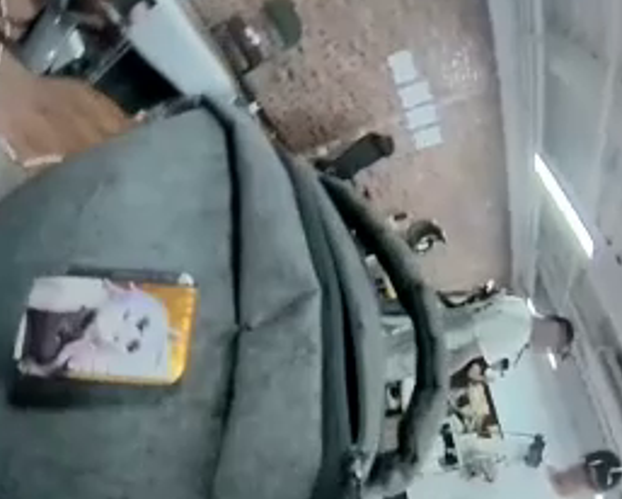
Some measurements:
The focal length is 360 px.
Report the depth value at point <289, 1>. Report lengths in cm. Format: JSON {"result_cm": 290.1}
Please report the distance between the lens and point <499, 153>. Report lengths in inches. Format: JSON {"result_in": 162.5}
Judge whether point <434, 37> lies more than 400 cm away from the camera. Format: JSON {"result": false}
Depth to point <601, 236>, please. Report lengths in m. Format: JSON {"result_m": 3.160}
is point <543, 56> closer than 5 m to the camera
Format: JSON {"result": true}
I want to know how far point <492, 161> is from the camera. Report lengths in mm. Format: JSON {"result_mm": 4219}
